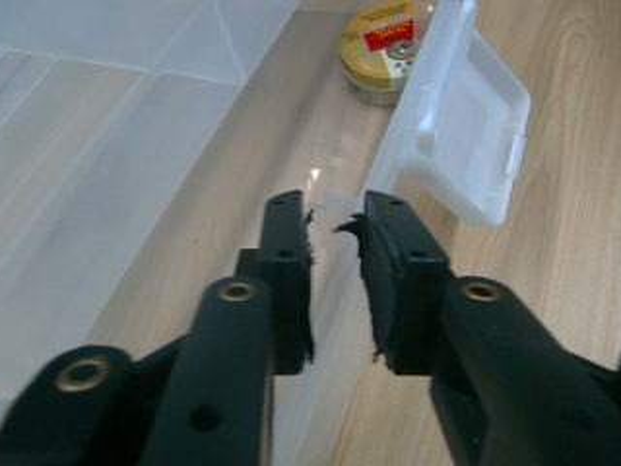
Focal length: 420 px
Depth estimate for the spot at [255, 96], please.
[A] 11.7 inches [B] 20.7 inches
[A] 11.7 inches
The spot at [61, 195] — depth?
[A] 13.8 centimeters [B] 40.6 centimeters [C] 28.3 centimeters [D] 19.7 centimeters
[C] 28.3 centimeters
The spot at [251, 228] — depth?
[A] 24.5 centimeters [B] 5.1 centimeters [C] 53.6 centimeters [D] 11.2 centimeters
[A] 24.5 centimeters
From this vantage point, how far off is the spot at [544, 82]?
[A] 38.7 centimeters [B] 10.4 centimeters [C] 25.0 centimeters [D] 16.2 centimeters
[C] 25.0 centimeters
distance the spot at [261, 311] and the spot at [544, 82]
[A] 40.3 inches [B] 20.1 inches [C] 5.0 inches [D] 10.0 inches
[D] 10.0 inches
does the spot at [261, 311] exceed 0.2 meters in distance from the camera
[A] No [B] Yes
[A] No
